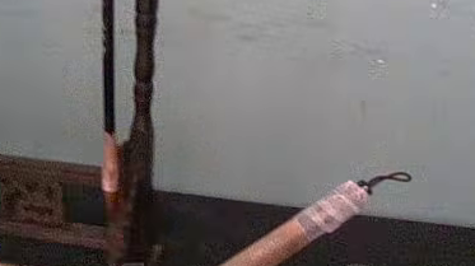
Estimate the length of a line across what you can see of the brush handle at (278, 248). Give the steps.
True size: about 1.4 cm
Endpoints: (268, 233), (286, 260)
Apparent size = sqrt((286 - 268)^2 + (260 - 233)^2) = 32 px
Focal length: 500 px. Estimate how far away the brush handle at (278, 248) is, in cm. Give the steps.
Distance = focal length * true size / apparent size = 500 * 1.4 / 32 = 21.9 cm
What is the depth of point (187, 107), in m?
0.491
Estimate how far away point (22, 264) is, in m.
0.388
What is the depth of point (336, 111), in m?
0.472
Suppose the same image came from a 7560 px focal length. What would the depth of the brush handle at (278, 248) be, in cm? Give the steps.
Distance = focal length * true size / apparent size = 7560 * 1.4 / 32 = 330.8 cm
